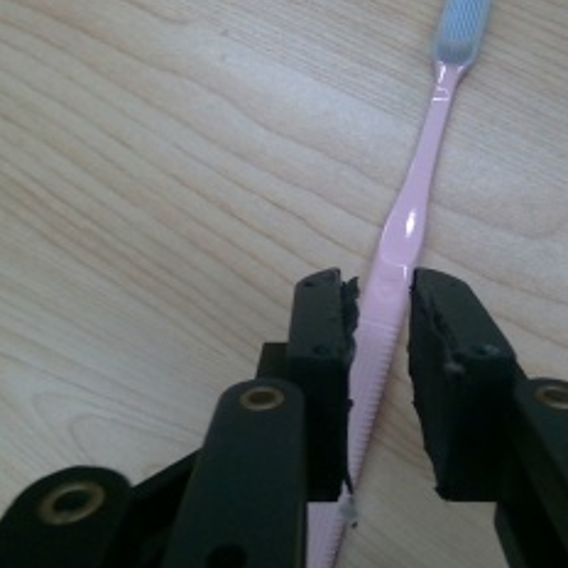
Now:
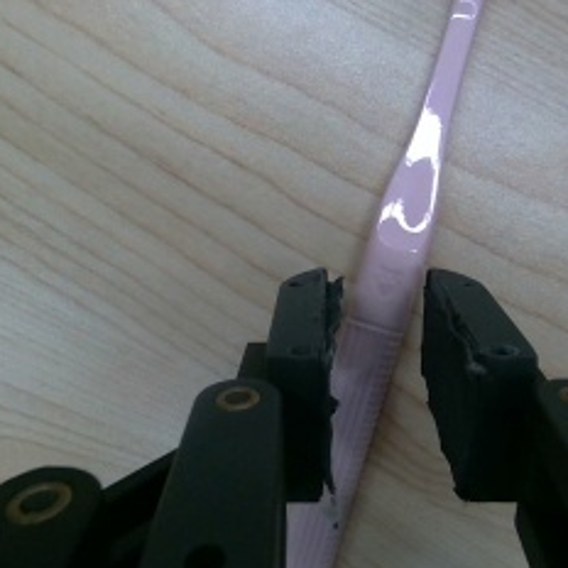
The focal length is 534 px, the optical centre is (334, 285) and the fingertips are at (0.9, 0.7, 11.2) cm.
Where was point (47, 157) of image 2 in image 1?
[142, 203]
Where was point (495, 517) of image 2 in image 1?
[476, 517]
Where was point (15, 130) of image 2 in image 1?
[122, 185]
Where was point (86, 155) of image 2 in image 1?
[170, 201]
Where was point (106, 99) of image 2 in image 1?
[187, 162]
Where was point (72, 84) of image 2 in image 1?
[164, 153]
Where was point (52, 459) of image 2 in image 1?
[124, 435]
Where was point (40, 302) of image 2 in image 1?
[127, 309]
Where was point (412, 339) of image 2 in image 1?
[403, 337]
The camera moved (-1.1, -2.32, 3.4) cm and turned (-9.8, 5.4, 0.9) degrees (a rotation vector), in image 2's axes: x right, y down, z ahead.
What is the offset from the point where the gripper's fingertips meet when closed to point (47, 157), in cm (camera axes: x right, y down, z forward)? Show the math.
Match in image 1: (142, 203)
Lens distortion: small
Without the rotation = (142, 203) rotated by (9.8, -5.4, -0.9) degrees = (71, 104)
Parallax in y = 104 - 157 = -53 px
Pixels from centre = 104 - 285 = -181 px
Depth = (focal length · move down - pixels from centre · move ahead) / parallax = (534 · (-2.32) - (-181) · 3.4) / (-53) = (-1238.88 - (-615.4)) / (-53) = -623.48 / (-53) = 11.8 cm
Right of the camera = (x - centre x) · depth / focal length = (47 - 334) · 11.8 / 534 = -6.3 cm
Down from the camera = (y - centre y) · depth / focal length = (157 - 285) · 11.8 / 534 = -2.8 cm
Offset = (right, down, depth) - fingertips = (-6.3, -2.8, 11.8) - (0.9, 0.7, 11.2) = (-7.2, -3.5, 0.6) cm
Between the fingers? no
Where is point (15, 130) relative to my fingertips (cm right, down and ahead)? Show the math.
Match in image 1: (122, 185)
Lens distortion: small
Without the rotation = (122, 185) rotated by (9.8, -5.4, -0.9) degrees = (46, 83)
Parallax in y = 83 - 130 = -47 px
Pixels from centre = 83 - 285 = -202 px
Depth = (focal length · move down - pixels from centre · move ahead) / parallax = (534 · (-2.32) - (-202) · 3.4) / (-47) = (-1238.88 - (-686.8)) / (-47) = -552.08 / (-47) = 11.7 cm
Right of the camera = (x - centre x) · depth / focal length = (15 - 334) · 11.7 / 534 = -7.0 cm
Down from the camera = (y - centre y) · depth / focal length = (130 - 285) · 11.7 / 534 = -3.4 cm
Offset = (right, down, depth) - fingertips = (-7.0, -3.4, 11.7) - (0.9, 0.7, 11.2) = (-7.9, -4.1, 0.5) cm
Between the fingers? no
